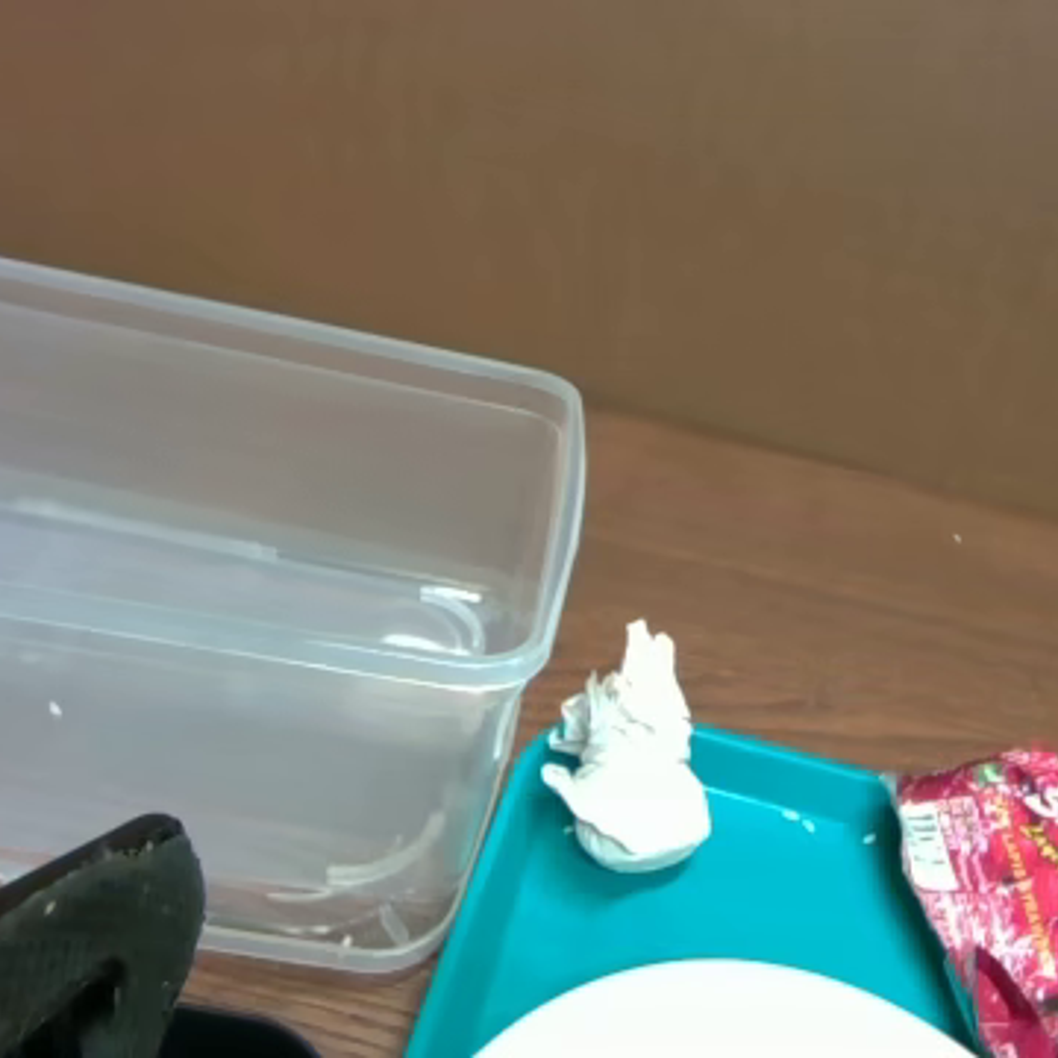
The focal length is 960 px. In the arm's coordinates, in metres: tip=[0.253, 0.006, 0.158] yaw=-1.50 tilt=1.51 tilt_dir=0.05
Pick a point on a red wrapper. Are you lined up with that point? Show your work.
Red wrapper: at (1003, 865)
Going straight down, the gripper lands: below the picture
Offset right in the picture ≈ 0.153 m
Offset up in the picture ≈ 0.153 m
Picture right, in the arm's axes = (cos(yaw), sin(yaw)) = (cos(-1.50), sin(-1.50)) = (0.071, -0.997)
Picture up, in the arm's axes = (-sin(yaw), cos(yaw)) = (0.997, 0.071)
Move = offset right · picture right + offset up · picture up = 0.153 · (0.071, -0.997) + 0.153 · (0.997, 0.071) = (0.163, -0.142) m
Goal = tip + move = (0.253, 0.006) + (0.163, -0.142) = (0.416, -0.136) m
Distance to move = √(0.163² + (-0.142)²) = 0.216 m
Lined up (within 0.02 m)? 0.216 ≥ 0.02, so no
